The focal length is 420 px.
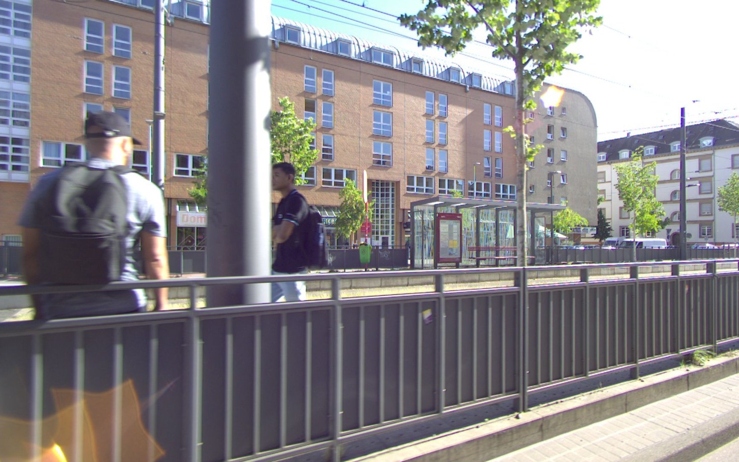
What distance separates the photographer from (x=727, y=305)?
4591 mm

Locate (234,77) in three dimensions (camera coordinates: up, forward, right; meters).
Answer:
(0.76, 2.18, -0.70)

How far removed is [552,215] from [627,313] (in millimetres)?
41530

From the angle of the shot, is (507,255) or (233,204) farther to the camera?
(507,255)

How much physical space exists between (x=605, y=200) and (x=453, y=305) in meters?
76.5

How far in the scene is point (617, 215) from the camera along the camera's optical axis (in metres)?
71.7

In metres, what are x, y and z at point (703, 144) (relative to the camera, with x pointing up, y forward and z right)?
(12.30, 61.80, 49.76)

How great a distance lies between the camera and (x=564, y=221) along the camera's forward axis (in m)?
42.3

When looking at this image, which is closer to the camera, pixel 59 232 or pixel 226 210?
pixel 59 232

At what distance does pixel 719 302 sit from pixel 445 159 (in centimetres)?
3961

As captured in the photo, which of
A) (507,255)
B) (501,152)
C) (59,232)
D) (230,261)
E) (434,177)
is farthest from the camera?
(501,152)

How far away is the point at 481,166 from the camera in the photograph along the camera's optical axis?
4541 centimetres

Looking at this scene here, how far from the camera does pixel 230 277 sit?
2139mm

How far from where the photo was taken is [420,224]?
54.8ft

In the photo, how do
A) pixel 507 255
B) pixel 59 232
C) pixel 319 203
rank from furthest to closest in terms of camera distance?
1. pixel 507 255
2. pixel 319 203
3. pixel 59 232

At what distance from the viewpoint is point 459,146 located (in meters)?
43.9

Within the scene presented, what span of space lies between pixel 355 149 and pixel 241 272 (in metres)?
36.8

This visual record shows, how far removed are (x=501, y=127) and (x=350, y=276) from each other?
2732mm

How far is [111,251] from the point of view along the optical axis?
5.49 feet

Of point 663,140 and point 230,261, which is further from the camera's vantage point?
point 663,140

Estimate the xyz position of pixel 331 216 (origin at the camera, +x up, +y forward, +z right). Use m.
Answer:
(0.12, 3.40, -0.30)

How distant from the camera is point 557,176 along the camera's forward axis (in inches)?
1979

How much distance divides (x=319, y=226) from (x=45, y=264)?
2.04 meters
